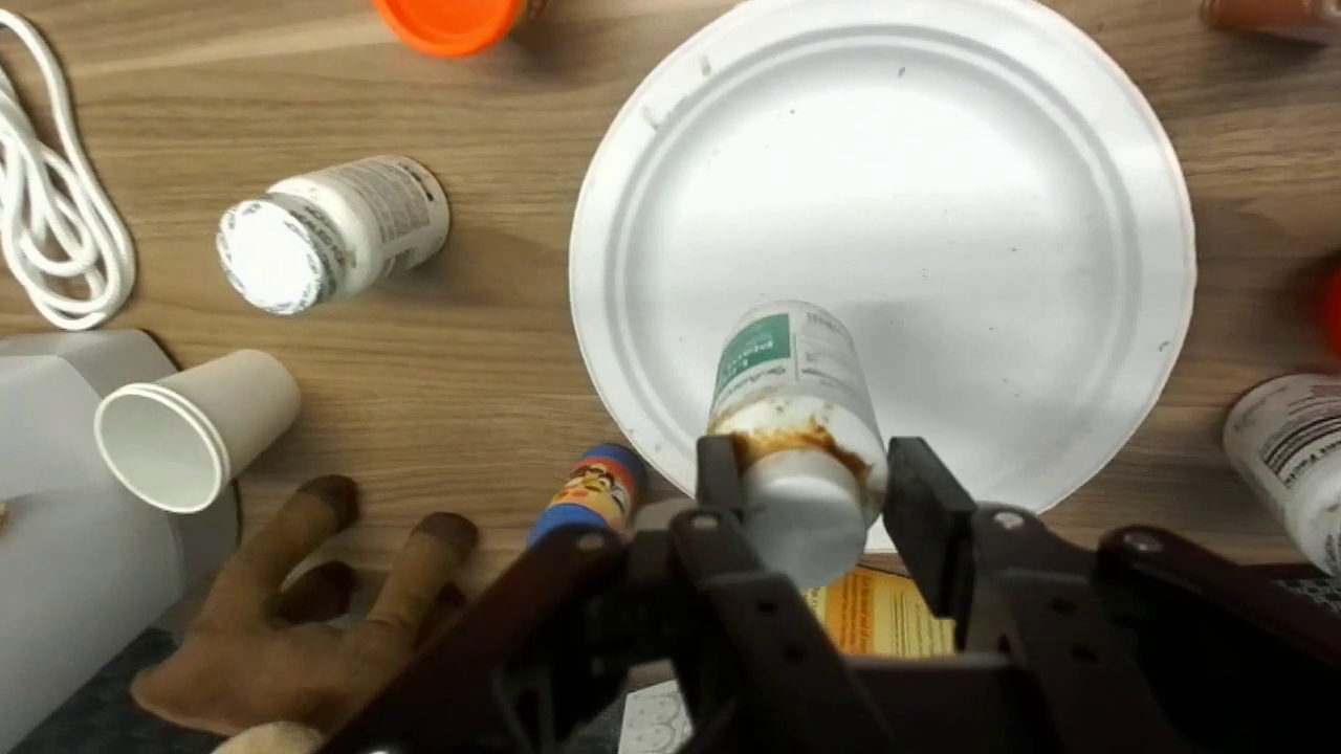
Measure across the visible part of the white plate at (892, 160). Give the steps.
Actual size ≈ 21.2 cm
Edge pixels: (573, 229), (1195, 264)
Size in the image = √((1195 - 573)² + (264 - 229)²) = 623 px
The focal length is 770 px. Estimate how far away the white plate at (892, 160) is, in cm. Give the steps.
Distance from the camera = focal length · actual size / size in the image = 770 · 21.2 / 623 = 26.2 cm
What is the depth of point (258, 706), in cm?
31.1
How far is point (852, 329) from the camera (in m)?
0.30
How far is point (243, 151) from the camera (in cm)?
33.7
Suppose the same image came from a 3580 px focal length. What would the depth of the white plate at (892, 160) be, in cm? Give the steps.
Distance from the camera = focal length · actual size / size in the image = 3580 · 21.2 / 623 = 121.8 cm
